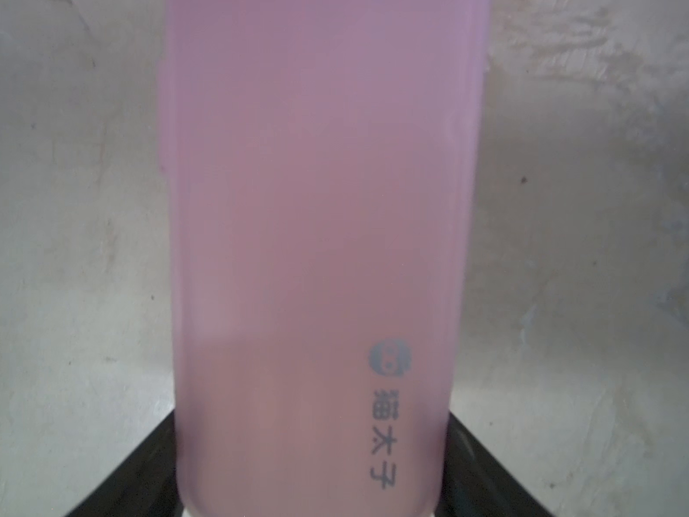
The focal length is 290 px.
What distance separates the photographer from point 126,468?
6.3 cm

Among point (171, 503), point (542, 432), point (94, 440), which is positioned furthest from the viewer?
point (542, 432)

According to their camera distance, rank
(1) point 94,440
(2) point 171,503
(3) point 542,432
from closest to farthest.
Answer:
(2) point 171,503, (1) point 94,440, (3) point 542,432

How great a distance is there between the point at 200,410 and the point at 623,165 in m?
0.233

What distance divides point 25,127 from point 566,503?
349mm

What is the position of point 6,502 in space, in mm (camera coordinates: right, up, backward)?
(-176, -119, -132)

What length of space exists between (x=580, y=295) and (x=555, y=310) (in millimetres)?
15

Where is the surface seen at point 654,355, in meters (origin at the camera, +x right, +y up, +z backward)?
(0.163, -0.048, -0.177)

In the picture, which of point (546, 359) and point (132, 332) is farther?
point (546, 359)

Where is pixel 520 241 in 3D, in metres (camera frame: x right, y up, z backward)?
(0.094, 0.009, -0.172)

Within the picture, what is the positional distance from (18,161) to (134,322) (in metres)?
0.107

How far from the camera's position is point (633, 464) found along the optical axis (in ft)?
0.568

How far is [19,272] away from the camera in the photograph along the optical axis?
0.454ft

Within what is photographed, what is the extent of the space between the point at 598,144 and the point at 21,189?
1.046 feet

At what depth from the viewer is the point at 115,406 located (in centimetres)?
14.1

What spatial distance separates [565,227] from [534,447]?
0.111 meters

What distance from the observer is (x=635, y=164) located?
18.0cm

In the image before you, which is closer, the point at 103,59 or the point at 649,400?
the point at 103,59

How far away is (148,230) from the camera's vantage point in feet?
0.485

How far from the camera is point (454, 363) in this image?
0.164 meters

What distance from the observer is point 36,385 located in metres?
0.137

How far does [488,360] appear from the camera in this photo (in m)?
0.167

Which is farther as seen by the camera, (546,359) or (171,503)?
(546,359)
